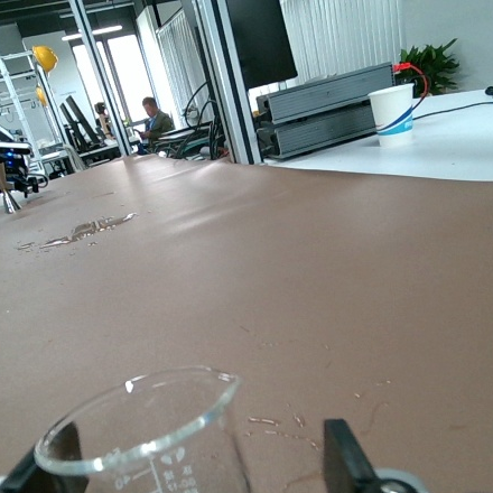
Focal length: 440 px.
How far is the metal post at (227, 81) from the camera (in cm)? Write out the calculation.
True size ≈ 4.8 cm
Edges: (213, 84), (243, 78)
Size in the image = √((243 - 213)² + (84 - 78)²) = 31 px
Distance from the camera = focal length · true size / size in the image = 440 · 4.8 / 31 = 68.1 cm
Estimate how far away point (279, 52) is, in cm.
102.8
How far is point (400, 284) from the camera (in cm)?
25.7
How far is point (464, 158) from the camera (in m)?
0.513
